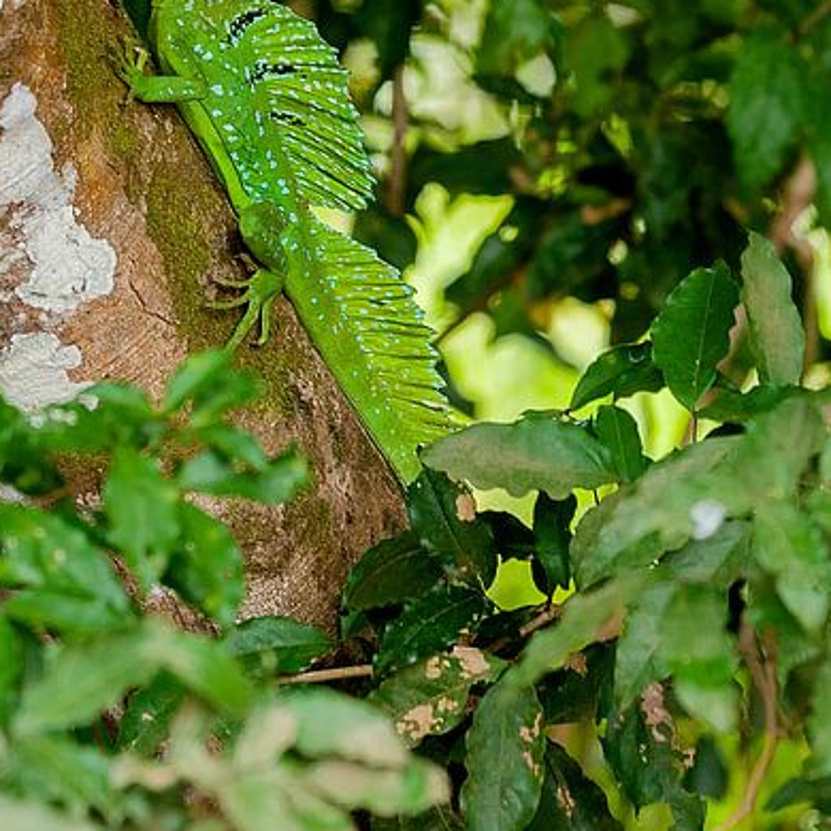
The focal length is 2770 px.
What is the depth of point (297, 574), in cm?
130.4
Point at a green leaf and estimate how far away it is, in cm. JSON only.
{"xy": [126, 670], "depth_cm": 91.1}
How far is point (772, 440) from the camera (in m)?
1.026
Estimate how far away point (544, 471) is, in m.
1.164
